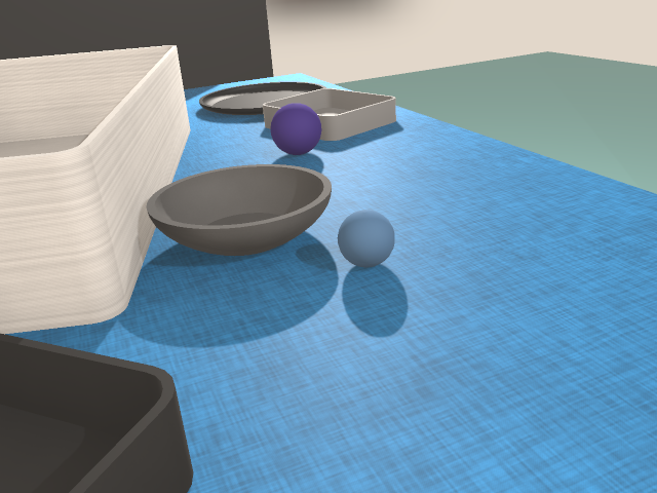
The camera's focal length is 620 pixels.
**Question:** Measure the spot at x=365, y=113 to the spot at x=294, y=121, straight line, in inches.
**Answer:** 4

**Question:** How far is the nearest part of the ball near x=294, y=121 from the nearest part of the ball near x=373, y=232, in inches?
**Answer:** 7

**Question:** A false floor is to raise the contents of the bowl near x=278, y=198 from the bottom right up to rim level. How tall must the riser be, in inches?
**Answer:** 1

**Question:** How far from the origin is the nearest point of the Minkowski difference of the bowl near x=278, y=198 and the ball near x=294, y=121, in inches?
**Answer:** 4

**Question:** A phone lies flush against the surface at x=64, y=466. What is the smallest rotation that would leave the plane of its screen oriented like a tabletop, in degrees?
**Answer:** 0

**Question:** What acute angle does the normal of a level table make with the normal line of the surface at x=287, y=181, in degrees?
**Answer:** 61

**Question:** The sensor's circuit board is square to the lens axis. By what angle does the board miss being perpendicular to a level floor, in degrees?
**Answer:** 25

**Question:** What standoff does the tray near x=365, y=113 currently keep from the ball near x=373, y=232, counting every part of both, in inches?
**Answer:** 9

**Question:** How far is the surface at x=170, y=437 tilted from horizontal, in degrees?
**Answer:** 90

